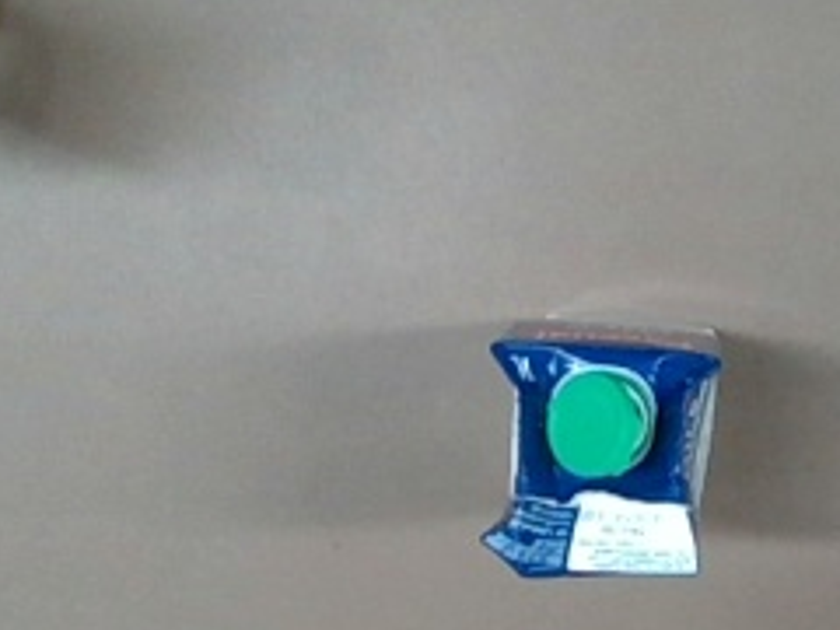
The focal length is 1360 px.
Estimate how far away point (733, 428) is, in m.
0.604
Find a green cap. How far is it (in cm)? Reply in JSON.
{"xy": [600, 414], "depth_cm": 39.9}
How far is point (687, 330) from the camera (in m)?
0.598
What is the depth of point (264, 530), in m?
0.624
